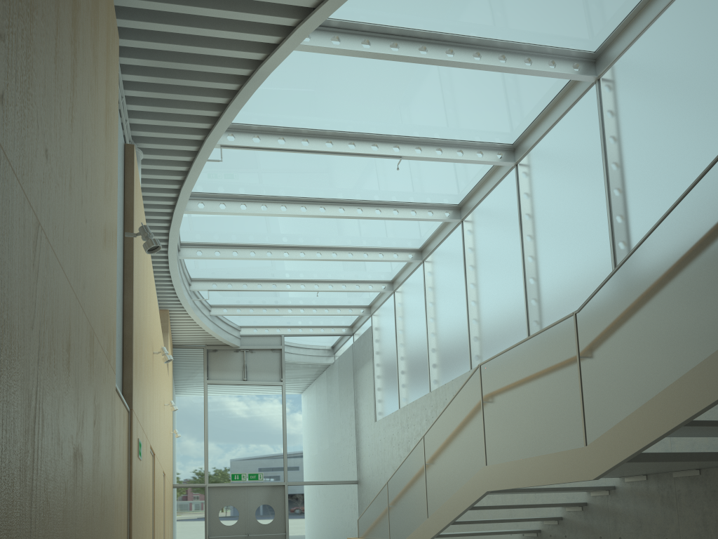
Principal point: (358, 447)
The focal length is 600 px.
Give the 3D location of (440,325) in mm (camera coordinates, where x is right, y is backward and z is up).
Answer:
(1463, -10671, 2196)

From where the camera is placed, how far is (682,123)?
17.8ft

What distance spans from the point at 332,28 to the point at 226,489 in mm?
11002

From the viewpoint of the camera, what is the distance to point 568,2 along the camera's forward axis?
5.70 metres

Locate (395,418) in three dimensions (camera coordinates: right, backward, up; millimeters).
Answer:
(785, -12953, 637)

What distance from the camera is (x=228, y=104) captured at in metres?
5.90

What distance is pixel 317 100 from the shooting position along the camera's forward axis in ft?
22.2

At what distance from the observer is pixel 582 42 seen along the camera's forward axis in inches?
247

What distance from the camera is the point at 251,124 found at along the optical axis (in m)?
7.08

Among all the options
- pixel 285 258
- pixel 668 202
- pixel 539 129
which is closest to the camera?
pixel 668 202

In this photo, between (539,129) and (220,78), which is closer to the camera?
(220,78)

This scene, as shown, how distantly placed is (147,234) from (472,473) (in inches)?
145

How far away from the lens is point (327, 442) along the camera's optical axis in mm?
15783

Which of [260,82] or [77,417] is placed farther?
[260,82]

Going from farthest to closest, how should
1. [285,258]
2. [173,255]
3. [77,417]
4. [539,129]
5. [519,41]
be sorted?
[285,258] > [173,255] > [539,129] > [519,41] > [77,417]

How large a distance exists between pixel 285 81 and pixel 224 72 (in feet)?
3.70

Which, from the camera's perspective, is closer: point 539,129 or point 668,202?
point 668,202

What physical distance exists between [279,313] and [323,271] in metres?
2.34

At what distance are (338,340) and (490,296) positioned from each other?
776 cm

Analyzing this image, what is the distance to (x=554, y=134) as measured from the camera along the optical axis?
7322mm

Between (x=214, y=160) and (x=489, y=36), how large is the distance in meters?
3.28

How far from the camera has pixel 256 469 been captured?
1519cm

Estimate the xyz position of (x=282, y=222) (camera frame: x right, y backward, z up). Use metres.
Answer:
(-1.24, -9.73, 3.69)
